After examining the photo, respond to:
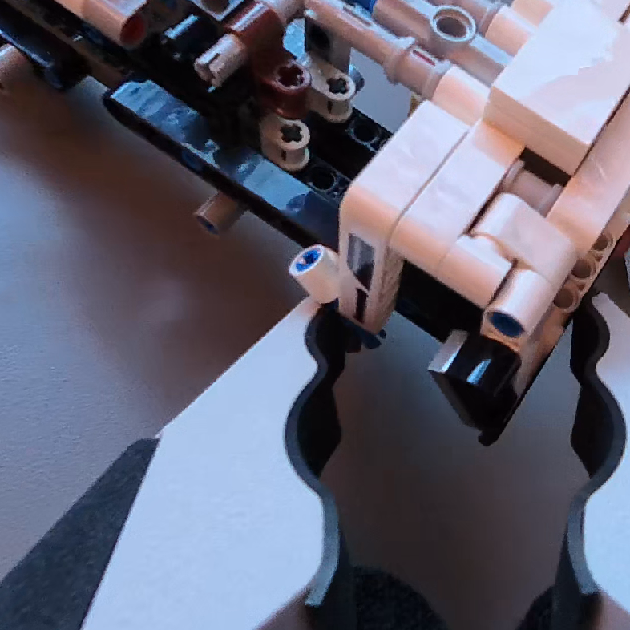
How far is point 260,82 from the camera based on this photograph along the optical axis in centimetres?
12.4

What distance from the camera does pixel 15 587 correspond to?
0.258 ft

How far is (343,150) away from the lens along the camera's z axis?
0.139 m

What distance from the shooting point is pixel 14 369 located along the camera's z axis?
0.149 metres

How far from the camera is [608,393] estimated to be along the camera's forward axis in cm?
9.3

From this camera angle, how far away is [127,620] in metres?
0.072

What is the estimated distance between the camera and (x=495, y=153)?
91mm
